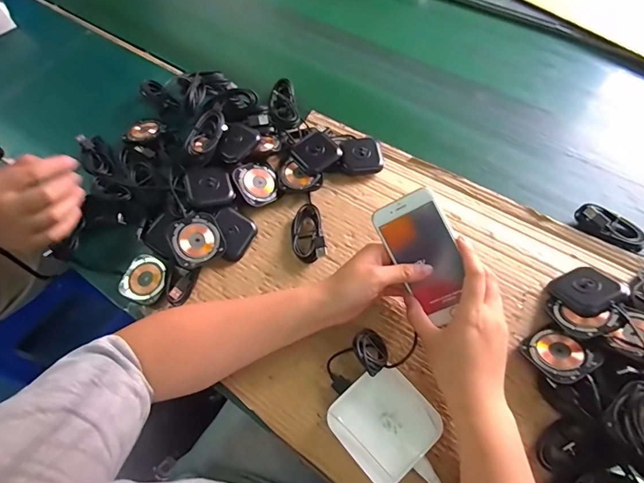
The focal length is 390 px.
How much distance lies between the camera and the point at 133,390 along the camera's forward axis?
35.3cm

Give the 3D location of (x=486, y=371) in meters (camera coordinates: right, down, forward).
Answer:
(0.145, 0.115, 0.345)

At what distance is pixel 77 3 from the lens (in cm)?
91.7

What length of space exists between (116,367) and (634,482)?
18.43 inches

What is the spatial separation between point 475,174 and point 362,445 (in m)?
0.388

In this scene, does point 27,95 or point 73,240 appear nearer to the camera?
point 73,240

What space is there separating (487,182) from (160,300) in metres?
0.458

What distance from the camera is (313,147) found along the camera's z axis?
0.523 meters

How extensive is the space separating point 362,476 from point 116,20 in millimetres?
1115

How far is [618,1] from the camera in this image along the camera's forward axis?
0.681 metres

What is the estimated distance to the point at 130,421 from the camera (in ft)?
1.131

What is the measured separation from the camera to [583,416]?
383 mm

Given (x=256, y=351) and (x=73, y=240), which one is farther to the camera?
(x=73, y=240)

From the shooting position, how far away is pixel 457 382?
358 mm

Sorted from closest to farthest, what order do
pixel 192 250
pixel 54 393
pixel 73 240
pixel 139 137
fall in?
pixel 54 393, pixel 192 250, pixel 73 240, pixel 139 137

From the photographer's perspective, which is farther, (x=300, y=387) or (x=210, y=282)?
(x=210, y=282)

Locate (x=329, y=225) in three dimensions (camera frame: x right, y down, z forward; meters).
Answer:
(0.009, -0.021, 0.503)

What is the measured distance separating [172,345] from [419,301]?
0.259m

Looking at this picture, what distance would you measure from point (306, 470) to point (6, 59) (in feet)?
3.132

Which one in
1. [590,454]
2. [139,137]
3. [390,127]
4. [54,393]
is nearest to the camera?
[54,393]

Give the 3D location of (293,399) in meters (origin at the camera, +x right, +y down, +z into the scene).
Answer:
(-0.031, 0.170, 0.413)

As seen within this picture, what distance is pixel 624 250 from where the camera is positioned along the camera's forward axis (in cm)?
47.4

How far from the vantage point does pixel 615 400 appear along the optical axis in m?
0.351
